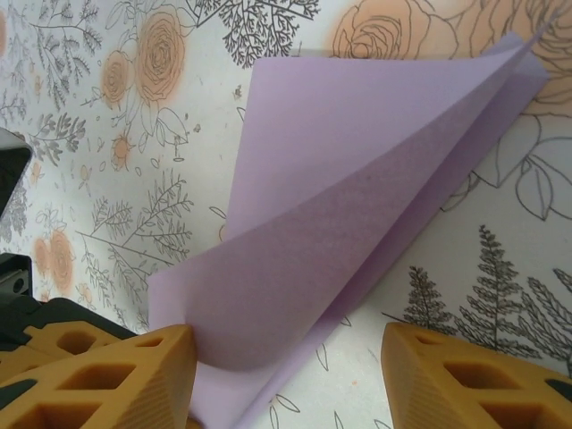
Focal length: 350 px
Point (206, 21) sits 13.6cm from the camera.
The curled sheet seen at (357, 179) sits 7.8cm from the camera.
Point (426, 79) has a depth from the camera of 8.1cm.
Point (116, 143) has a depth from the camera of 18.7cm.
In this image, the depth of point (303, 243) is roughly 8.2cm.
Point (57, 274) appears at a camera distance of 25.5cm.
